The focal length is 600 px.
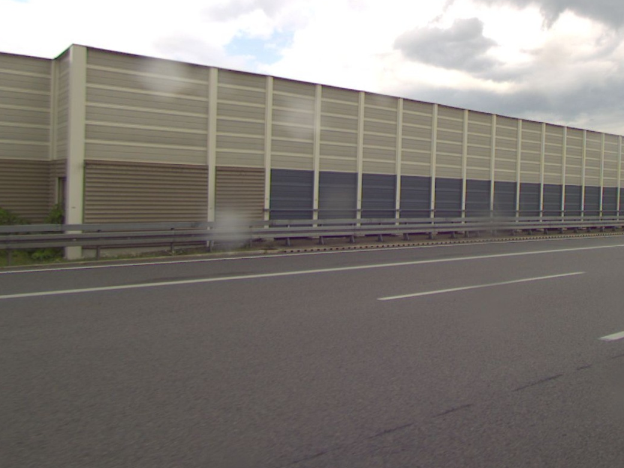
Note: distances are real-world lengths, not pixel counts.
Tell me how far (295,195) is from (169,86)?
549cm

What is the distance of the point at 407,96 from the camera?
23537 millimetres

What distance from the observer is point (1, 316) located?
8237 mm

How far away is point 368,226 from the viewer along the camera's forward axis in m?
20.9

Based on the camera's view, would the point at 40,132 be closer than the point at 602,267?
No

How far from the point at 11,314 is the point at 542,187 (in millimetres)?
26231

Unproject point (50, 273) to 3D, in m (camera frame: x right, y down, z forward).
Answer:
(-5.35, 0.77, 12.89)

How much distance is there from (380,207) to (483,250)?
5340 millimetres

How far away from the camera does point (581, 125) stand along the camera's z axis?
3092 cm

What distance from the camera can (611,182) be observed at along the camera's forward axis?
33162 mm

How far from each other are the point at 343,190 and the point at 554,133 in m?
14.0

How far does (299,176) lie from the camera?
2097cm

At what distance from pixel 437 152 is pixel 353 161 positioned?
457 centimetres

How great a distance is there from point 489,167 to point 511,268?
14.3m

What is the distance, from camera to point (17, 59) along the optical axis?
18.4 metres

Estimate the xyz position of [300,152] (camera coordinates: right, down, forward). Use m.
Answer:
(-0.40, -2.76, 20.90)

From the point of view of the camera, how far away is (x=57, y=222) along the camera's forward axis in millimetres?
18084

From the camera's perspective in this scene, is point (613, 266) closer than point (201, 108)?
Yes

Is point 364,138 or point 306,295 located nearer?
point 306,295

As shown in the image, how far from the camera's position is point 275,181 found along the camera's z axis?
20.4 m

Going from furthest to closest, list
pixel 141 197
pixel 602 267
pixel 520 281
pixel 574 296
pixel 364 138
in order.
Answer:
pixel 364 138, pixel 141 197, pixel 602 267, pixel 520 281, pixel 574 296

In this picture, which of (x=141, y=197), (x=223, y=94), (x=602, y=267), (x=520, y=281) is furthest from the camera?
(x=223, y=94)

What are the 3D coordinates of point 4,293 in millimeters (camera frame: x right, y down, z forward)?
(-5021, 924, 10380)
